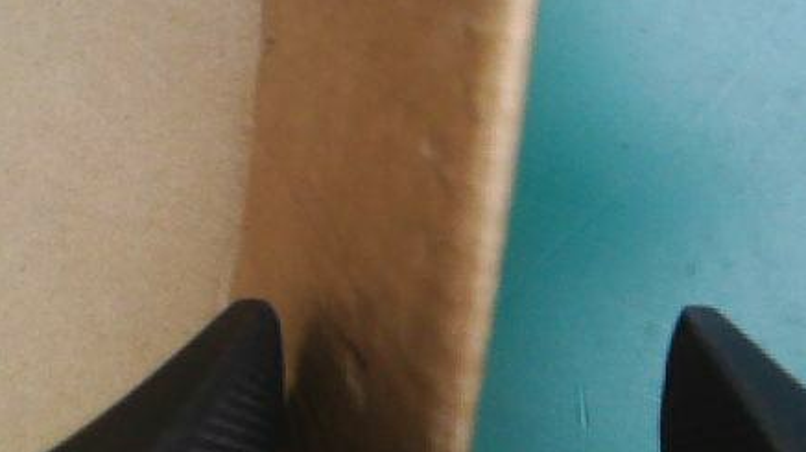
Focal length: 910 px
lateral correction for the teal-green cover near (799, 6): Right
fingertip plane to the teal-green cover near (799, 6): 0.069 metres
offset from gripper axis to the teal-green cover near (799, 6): 0.062 metres to the right, 0.033 metres up
